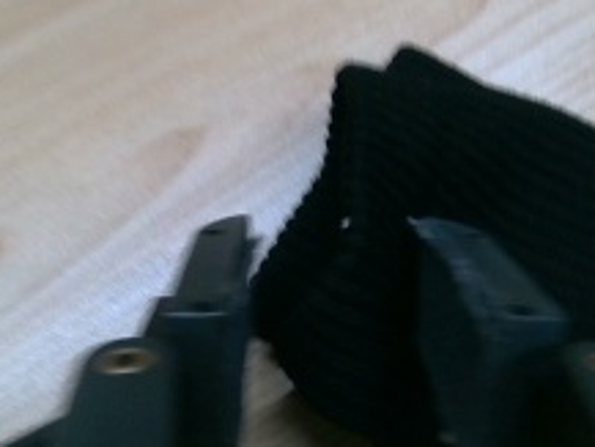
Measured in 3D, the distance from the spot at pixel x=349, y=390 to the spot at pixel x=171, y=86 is 3 inches.
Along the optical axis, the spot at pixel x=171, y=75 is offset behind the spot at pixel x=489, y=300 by 3 inches.
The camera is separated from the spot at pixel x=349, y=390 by 4 inches.
